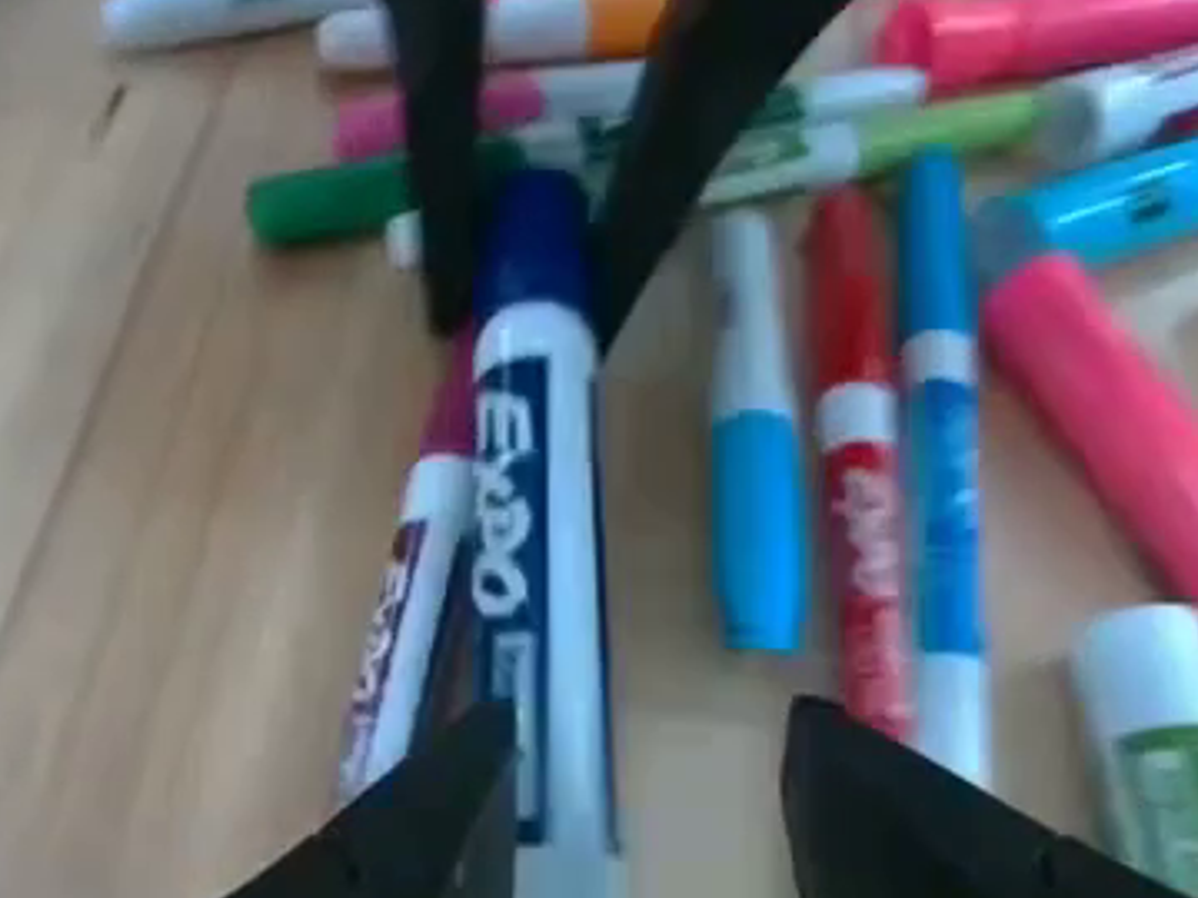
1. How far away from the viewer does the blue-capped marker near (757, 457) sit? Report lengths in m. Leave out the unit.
0.155
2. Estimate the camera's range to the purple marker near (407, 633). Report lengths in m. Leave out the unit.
0.137
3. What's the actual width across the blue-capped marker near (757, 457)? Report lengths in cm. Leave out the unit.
1.2
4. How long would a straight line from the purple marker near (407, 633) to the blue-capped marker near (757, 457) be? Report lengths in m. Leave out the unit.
0.056
